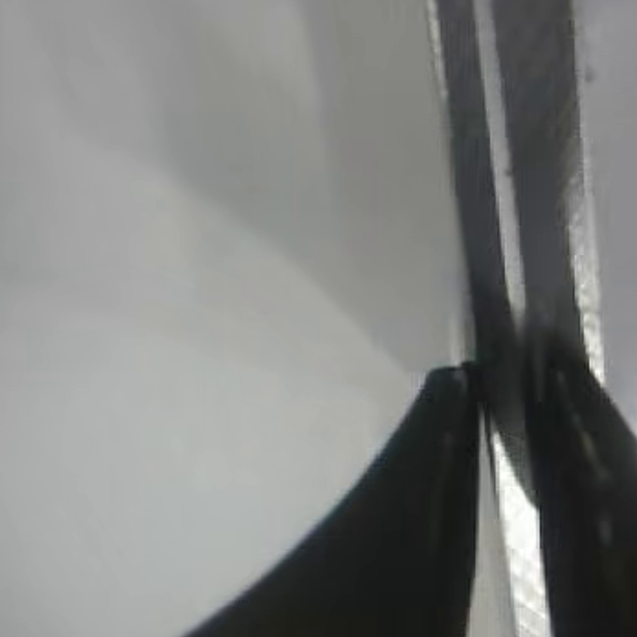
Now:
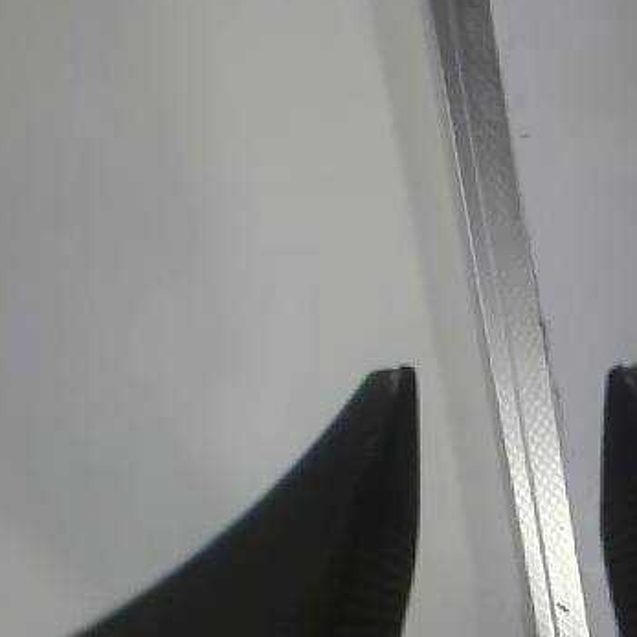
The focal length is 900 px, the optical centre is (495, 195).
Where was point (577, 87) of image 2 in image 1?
out of view
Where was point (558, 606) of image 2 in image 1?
out of view
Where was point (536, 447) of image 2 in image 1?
out of view
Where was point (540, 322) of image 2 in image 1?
out of view
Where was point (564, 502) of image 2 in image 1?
out of view
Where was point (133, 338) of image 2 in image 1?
out of view
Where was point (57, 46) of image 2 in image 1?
out of view
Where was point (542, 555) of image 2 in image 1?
out of view
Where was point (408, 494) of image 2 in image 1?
on the gripper
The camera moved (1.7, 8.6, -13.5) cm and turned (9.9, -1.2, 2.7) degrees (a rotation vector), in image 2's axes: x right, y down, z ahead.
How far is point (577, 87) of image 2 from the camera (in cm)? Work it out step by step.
Same point in image 1: out of view, so can't triangulate
Depth by eye: about 25.9 cm
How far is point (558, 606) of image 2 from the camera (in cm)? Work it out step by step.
Same point in image 1: out of view, so can't triangulate
Depth by eye: about 29.7 cm
